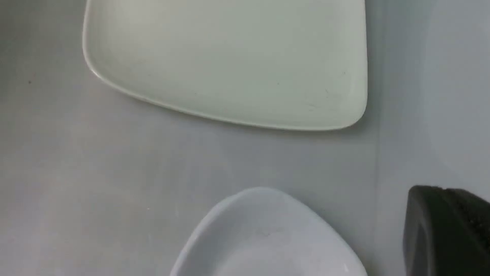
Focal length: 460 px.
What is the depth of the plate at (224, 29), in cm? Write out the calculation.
True size ≈ 24.0 cm
Opposite edges: (85, 19), (365, 19)
Size in pixels = 365 - 85 = 280 px
Depth = focal length * true size / size in pixels = 460 * 24.0 / 280 = 39.4 cm
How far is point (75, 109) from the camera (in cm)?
33.9
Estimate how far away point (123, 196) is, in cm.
32.7
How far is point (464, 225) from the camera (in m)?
0.10
